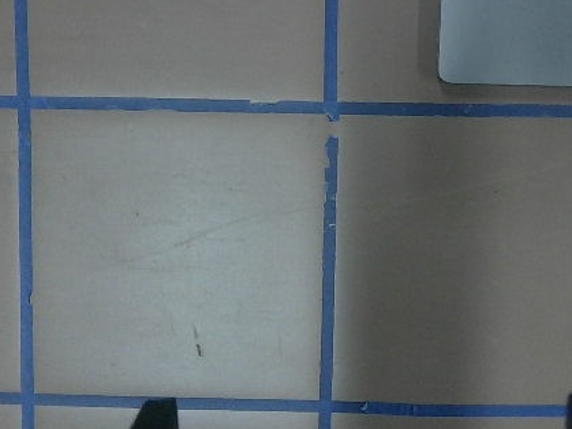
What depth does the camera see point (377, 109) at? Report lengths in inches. 18.8 in
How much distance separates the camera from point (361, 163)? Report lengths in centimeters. 48.5 cm
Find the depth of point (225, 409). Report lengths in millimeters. 521 mm
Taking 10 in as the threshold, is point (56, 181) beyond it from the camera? yes
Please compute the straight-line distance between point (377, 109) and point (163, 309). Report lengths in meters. 0.231 m
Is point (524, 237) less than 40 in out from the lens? yes
